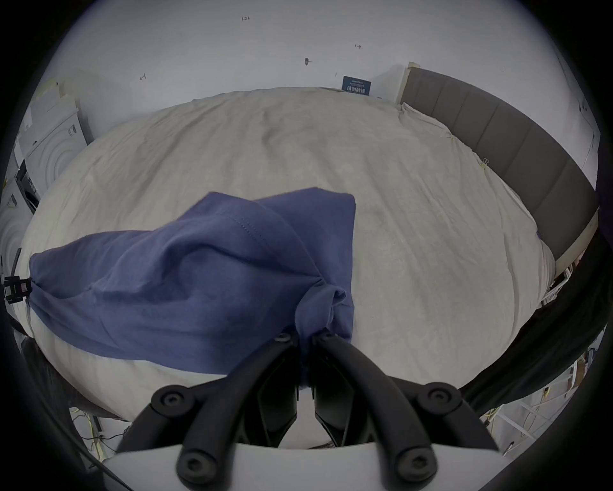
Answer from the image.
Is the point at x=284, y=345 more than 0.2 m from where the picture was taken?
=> no
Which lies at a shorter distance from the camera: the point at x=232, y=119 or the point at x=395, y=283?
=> point at x=395, y=283
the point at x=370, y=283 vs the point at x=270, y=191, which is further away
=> point at x=270, y=191
